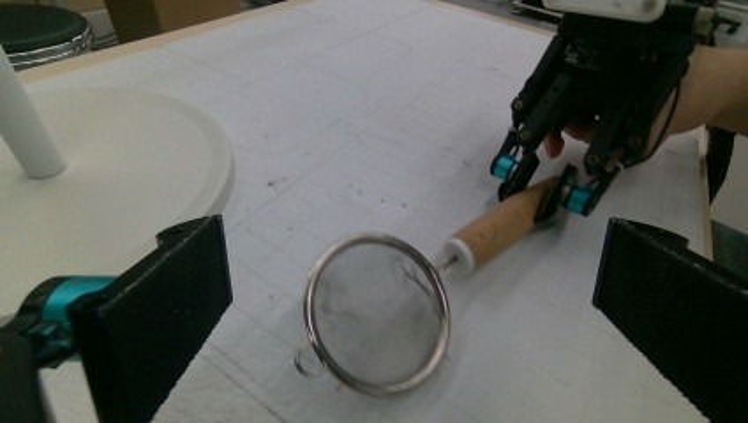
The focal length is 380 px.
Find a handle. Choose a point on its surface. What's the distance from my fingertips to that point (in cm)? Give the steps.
Where the fingertips would meet: at (406, 237), depth: about 11.4 cm
Handle: at (491, 233), depth: about 21.5 cm
Forward = object depth - fingertip depth = 21.5 - 11.4 = 10.1 cm
Right of the fingertips: about 5.6 cm
Down from the fingertips: about 0.5 cm
Straight-line distance = sqrt(forward^2 + right^2 + down^2) = sqrt(10.1^2 + 5.6^2 + 0.5^2) = 11.6 cm
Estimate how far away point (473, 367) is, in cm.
17.7
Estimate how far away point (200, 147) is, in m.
0.261
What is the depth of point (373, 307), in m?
0.195
